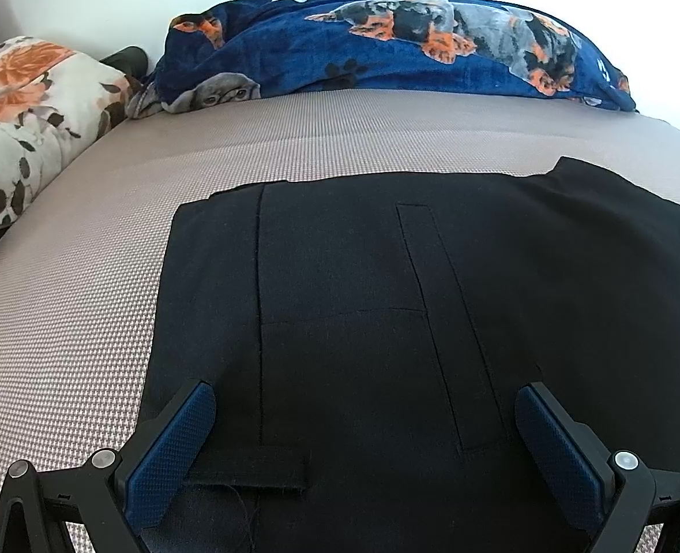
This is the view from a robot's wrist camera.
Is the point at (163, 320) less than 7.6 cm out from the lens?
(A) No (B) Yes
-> (A)
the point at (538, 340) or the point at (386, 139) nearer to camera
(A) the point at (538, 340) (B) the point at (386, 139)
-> (A)
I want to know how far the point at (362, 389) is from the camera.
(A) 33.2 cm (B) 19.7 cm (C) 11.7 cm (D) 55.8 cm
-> (C)
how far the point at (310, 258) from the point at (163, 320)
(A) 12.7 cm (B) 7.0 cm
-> (B)
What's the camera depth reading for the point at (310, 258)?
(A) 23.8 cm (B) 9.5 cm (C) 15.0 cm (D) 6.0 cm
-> (C)
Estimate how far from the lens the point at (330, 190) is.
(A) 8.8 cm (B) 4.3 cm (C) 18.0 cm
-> (C)
